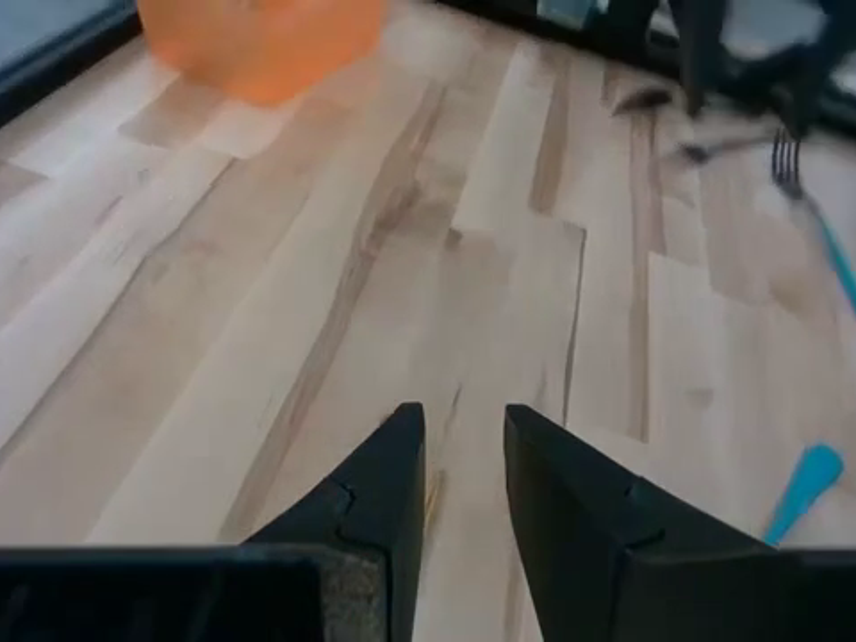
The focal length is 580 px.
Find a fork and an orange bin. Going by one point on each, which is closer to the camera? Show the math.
Fork: pixel (830, 243), depth ≈ 43.9 cm
Orange bin: pixel (259, 47), depth ≈ 36.6 cm
Depths: 36.6 < 43.9
Answer: orange bin
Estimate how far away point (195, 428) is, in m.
0.25
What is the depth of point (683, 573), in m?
0.05
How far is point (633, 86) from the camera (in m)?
0.54
